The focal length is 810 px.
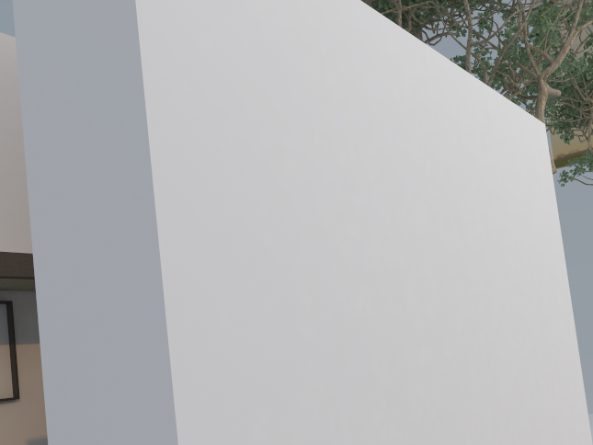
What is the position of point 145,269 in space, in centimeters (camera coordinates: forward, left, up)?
(218, 40, -13)

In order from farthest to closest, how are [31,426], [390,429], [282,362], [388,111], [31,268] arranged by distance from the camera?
[31,426], [31,268], [388,111], [390,429], [282,362]

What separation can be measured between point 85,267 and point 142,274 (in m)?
0.21

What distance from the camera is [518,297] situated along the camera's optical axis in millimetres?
4633

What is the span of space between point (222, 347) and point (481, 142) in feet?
8.88

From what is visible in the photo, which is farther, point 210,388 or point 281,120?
point 281,120

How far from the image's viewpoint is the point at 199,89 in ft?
7.99

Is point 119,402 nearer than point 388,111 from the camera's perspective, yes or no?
Yes

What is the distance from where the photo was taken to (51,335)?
2354 millimetres

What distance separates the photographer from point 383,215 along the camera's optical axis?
333cm

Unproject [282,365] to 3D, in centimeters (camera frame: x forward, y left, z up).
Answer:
(252, 4, -45)

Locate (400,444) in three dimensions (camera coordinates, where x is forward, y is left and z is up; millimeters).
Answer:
(3084, -402, -860)

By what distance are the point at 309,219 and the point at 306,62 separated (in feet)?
1.98

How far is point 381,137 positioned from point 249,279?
122cm

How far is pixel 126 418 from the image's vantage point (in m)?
2.17

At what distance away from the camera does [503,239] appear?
15.0ft

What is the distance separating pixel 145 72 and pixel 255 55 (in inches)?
22.4

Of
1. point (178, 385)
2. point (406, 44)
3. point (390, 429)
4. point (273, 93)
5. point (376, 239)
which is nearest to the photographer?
point (178, 385)

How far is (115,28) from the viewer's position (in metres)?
2.31

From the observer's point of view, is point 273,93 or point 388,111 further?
point 388,111

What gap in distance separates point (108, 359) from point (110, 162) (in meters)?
0.54

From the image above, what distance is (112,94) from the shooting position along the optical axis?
2.29 meters

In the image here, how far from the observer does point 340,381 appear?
2.80 m
